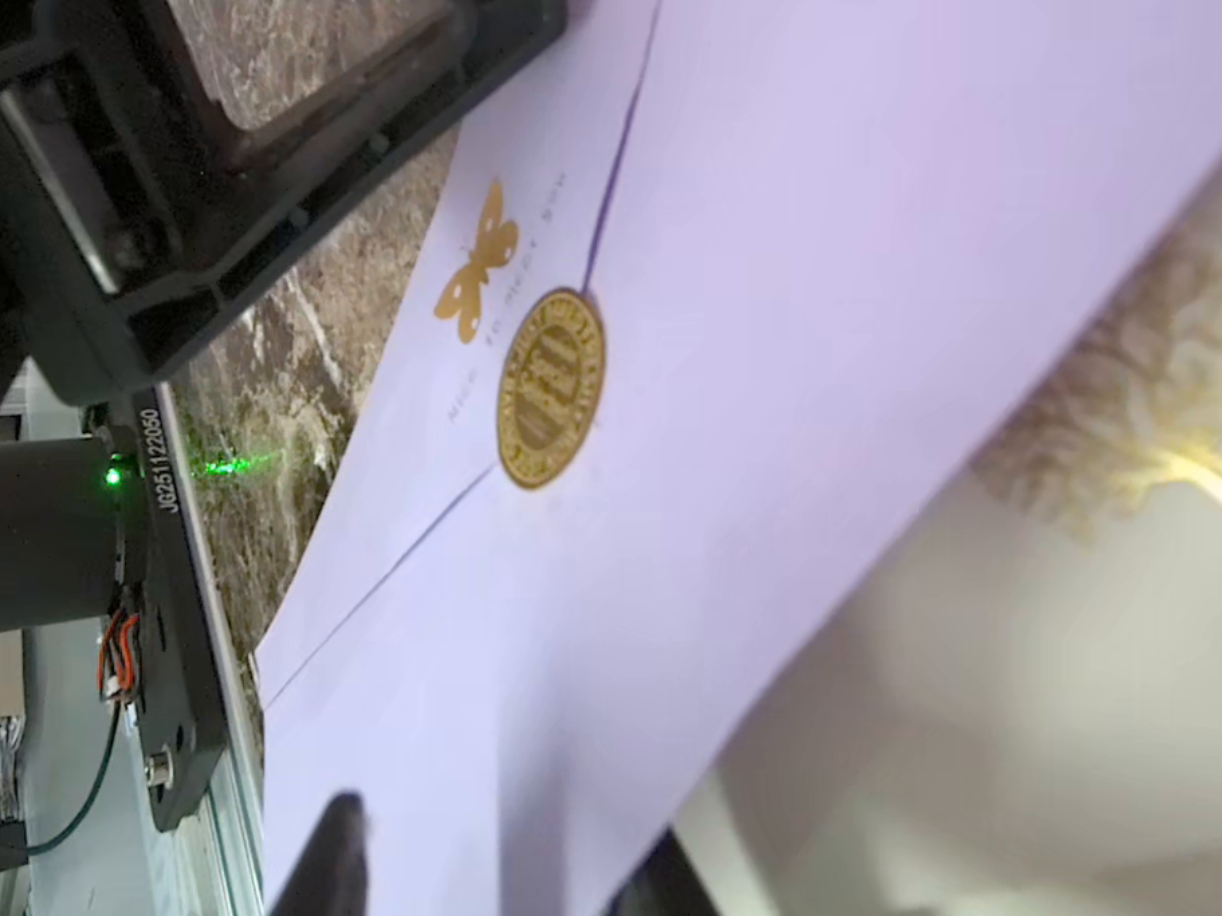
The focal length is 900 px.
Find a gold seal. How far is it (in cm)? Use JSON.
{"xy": [556, 354], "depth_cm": 13.3}
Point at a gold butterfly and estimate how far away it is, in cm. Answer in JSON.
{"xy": [494, 243], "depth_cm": 14.8}
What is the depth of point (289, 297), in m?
0.232
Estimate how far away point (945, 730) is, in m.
0.086
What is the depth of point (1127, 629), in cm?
7.3
